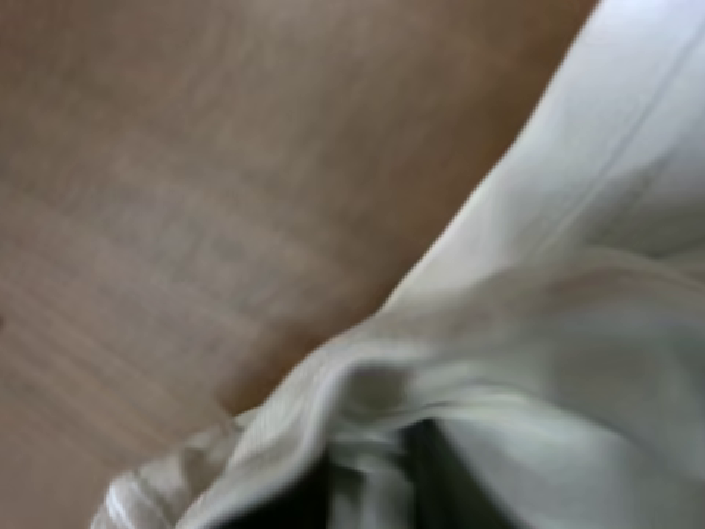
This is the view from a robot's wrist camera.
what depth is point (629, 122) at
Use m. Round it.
0.07 m.
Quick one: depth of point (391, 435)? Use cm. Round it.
9 cm.
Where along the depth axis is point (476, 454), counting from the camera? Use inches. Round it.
4 in.
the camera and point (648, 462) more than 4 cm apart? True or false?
True.
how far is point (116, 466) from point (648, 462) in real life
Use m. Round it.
0.13 m.
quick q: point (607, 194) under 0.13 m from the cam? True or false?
True.
